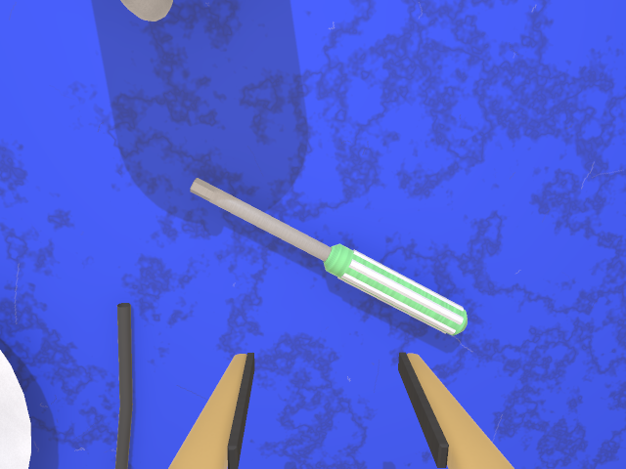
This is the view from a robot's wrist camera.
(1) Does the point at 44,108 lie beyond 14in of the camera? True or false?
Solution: False
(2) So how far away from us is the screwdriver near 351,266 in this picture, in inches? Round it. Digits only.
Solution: 8
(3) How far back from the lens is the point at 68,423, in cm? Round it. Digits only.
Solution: 24
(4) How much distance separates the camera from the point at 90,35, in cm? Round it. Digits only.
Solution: 20
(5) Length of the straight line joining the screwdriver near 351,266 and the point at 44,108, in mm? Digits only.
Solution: 155
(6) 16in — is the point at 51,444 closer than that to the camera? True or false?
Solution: True
